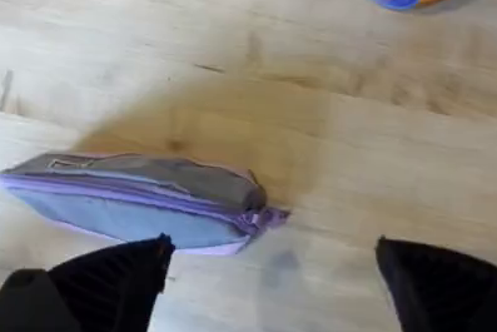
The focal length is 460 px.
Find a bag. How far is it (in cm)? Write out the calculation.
Position in the image: (135, 203)
Edges: (0, 174), (282, 221)
Apparent span = sqrt((282 - 0)^2 + (221 - 174)^2) = 286 px
Physical span ≈ 24.4 cm
Depth = focal length * physical span / apparent span = 460 * 24.4 / 286 = 39.2 cm
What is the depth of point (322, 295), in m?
0.422
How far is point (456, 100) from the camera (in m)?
0.426
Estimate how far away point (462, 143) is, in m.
0.420
